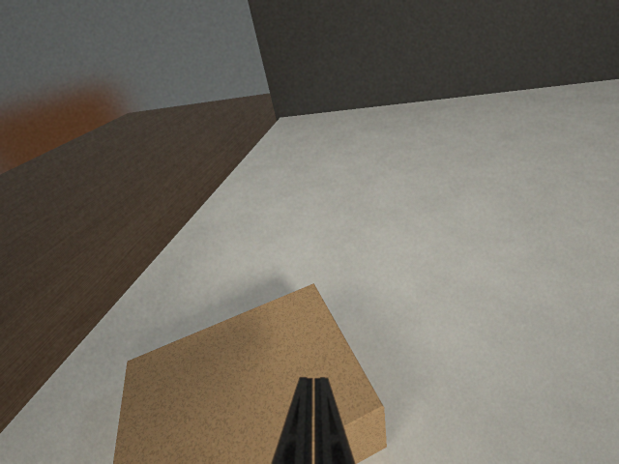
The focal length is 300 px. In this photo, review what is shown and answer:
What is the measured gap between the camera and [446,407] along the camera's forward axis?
199mm

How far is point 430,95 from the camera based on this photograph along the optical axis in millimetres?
686

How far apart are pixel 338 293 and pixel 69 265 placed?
2072 mm

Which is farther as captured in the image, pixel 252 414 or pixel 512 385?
pixel 512 385

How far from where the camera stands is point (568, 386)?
19.6cm

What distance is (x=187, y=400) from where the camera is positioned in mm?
173

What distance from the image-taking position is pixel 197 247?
39.3 centimetres

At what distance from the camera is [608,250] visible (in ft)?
0.901

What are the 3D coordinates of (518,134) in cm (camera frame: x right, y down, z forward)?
(33.6, -15.6, 48.3)

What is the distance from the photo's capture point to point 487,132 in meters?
0.508

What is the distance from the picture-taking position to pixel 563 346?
21.6 centimetres

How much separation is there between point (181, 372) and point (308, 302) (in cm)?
9.2

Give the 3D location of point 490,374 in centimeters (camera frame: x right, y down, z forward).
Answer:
(12.7, 10.0, 21.0)

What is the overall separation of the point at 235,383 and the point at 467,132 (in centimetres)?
53.8

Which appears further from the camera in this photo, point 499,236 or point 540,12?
point 540,12

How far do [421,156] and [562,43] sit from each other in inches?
15.81

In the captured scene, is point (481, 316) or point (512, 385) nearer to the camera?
point (512, 385)

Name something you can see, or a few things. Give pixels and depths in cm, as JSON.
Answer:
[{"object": "box", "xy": [244, 388], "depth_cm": 17.3}]
